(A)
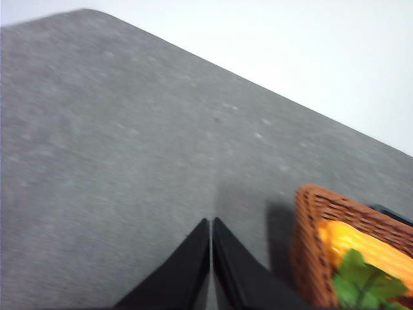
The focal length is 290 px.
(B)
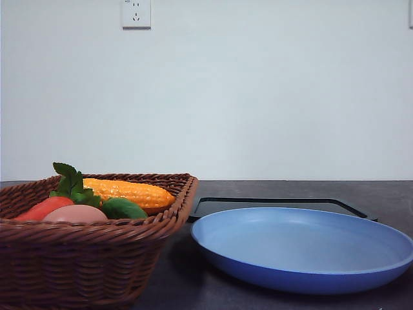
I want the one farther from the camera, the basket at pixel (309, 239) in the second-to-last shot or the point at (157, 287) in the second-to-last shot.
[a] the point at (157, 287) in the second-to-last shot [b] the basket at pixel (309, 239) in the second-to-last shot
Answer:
b
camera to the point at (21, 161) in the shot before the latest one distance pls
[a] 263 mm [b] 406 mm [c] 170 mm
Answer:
a
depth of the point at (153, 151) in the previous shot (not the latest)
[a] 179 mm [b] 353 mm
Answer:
b
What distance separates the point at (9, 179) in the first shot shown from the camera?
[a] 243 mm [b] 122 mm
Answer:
a
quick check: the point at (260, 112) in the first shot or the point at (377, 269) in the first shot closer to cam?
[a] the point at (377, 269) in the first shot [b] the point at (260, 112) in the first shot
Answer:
a
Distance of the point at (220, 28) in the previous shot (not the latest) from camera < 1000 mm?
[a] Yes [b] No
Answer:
a
